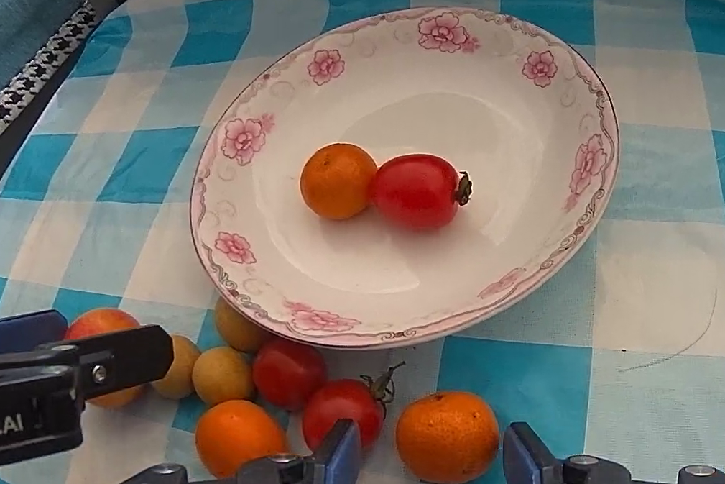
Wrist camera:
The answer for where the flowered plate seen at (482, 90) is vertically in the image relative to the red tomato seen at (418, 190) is up.
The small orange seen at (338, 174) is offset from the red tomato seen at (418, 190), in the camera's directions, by 3.3cm left, 1.0cm up and 1.0cm forward.
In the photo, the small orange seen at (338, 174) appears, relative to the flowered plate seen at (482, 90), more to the left.
